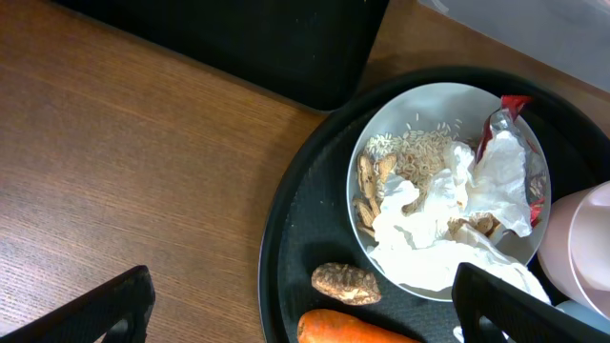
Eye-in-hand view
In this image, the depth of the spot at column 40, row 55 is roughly 0.250 m.
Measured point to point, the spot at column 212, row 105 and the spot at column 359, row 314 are 0.221 m apart.
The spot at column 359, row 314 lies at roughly 0.267 m from the camera.
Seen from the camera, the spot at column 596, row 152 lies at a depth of 0.296 m.
